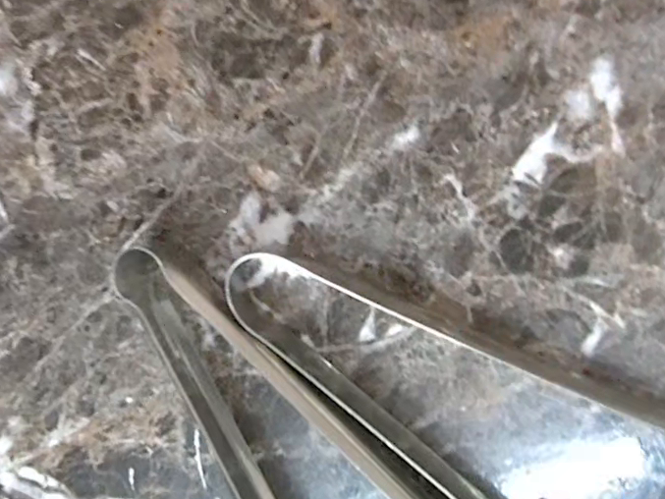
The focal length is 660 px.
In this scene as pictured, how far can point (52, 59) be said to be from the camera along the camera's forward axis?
0.224 m

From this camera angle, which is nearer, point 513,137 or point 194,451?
point 513,137

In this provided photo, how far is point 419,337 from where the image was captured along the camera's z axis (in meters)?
0.219

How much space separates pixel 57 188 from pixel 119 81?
0.136ft

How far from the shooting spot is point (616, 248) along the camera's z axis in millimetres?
207

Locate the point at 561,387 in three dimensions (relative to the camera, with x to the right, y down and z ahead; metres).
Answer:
(0.067, 0.036, 0.199)

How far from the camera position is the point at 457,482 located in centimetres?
22.3

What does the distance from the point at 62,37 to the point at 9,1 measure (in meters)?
0.024

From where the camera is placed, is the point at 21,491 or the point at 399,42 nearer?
the point at 399,42

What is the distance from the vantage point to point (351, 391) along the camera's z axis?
22.4 centimetres

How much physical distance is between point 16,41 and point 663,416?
241mm

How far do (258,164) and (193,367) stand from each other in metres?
0.068

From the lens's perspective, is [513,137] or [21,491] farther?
[21,491]

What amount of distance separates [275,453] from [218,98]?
11.3cm

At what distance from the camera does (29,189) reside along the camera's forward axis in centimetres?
23.1

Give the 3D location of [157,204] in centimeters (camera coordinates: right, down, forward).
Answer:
(-6.0, -1.5, 22.6)

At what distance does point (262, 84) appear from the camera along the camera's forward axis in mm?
216

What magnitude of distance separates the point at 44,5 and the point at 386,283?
149 mm

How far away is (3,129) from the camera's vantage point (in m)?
0.230

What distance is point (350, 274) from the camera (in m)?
0.209

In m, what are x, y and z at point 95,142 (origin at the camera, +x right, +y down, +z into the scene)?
(-0.082, -0.035, 0.226)
